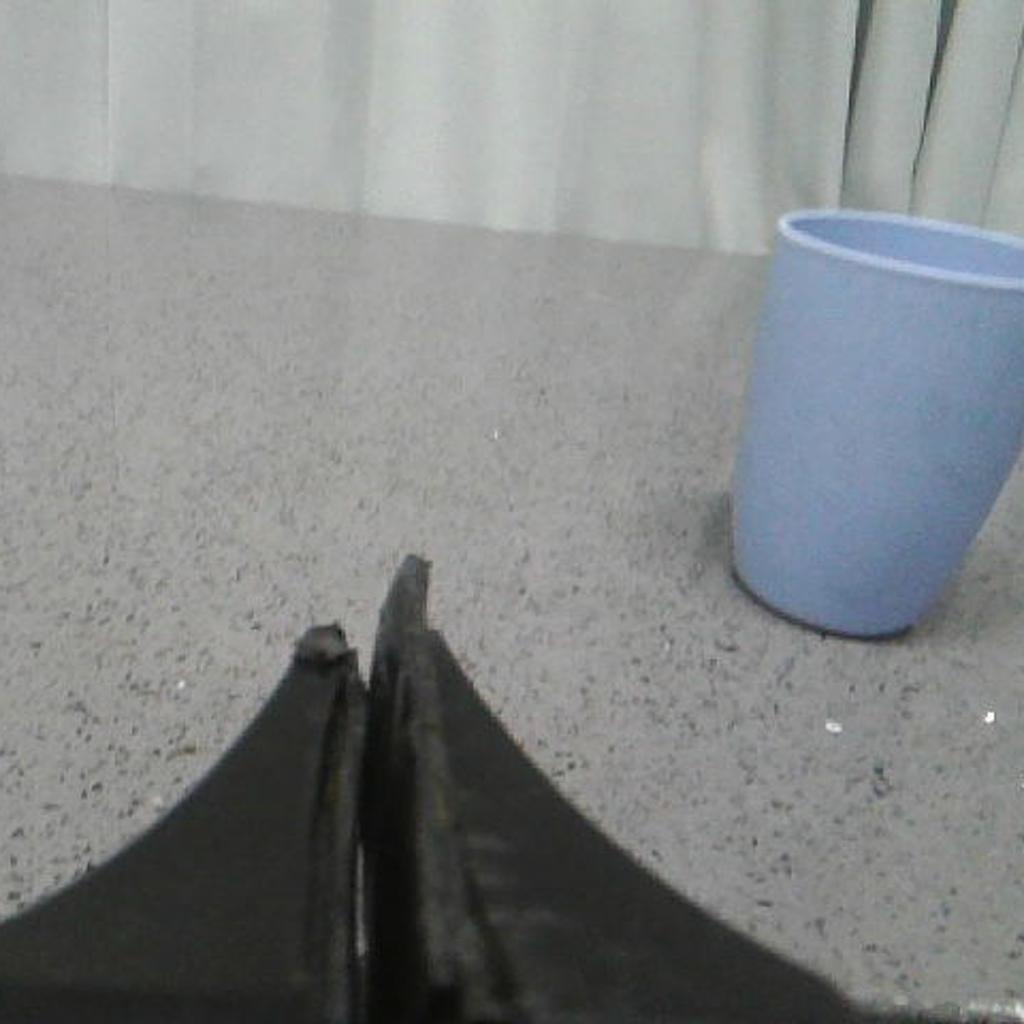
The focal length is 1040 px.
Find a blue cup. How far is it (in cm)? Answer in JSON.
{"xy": [909, 336], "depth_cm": 25.1}
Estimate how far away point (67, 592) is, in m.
0.281
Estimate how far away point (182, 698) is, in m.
0.245
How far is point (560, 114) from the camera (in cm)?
73.8
